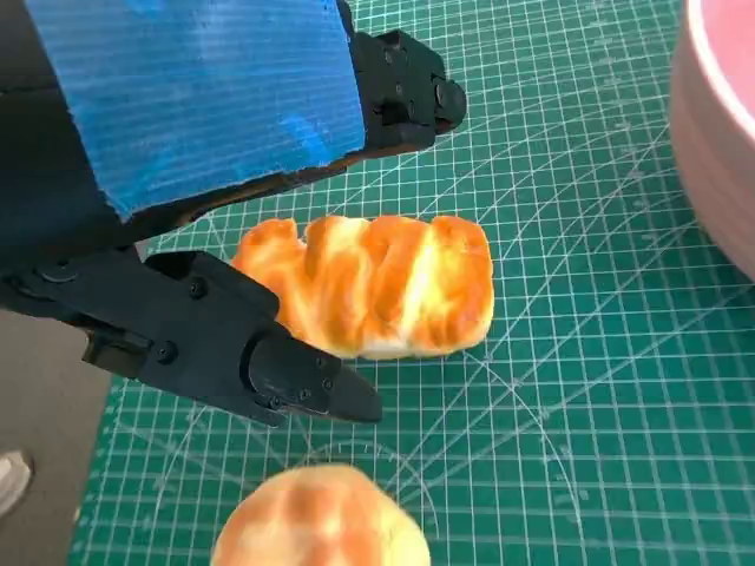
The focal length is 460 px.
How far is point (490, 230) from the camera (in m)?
0.227
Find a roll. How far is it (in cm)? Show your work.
Position in the image: (378, 284)
Endpoints: (363, 218), (363, 357)
Size in pixels = 357 − 218 = 139 px
Actual size ≈ 5.3 cm
Depth = focal length × actual size / size in pixels = 460 × 5.3 / 139 = 17.5 cm
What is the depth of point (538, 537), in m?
0.171
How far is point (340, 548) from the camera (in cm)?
13.3
